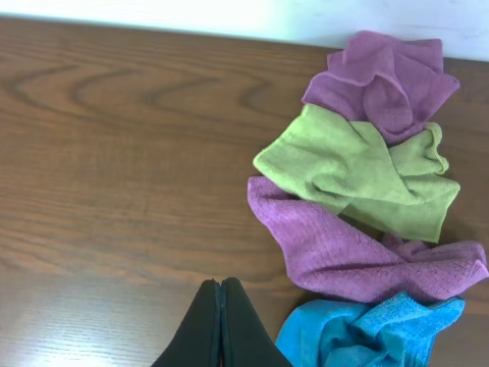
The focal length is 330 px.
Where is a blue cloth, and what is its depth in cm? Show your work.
Pixel: (337, 334)
Edges: (281, 329), (442, 329)
Size in the image = 442 − 281 = 161 px
Real size ≈ 18.4 cm
Depth = focal length × real size / size in the image = 330 × 18.4 / 161 = 37.7 cm
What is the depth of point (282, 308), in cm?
41.6
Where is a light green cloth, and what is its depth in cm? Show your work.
Pixel: (331, 162)
Edges: (285, 132), (456, 194)
Size in the image = √((456 − 285)² + (194 − 132)²) = 182 px
Real size ≈ 23.4 cm
Depth = focal length × real size / size in the image = 330 × 23.4 / 182 = 42.4 cm
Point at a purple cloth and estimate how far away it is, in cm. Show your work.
Pixel: (385, 86)
Edges: (335, 53), (440, 105)
Size in the image = √((440 − 335)² + (105 − 53)²) = 117 px
Real size ≈ 15.3 cm
Depth = focal length × real size / size in the image = 330 × 15.3 / 117 = 43.2 cm
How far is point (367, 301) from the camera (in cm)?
37.0
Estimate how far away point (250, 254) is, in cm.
42.8
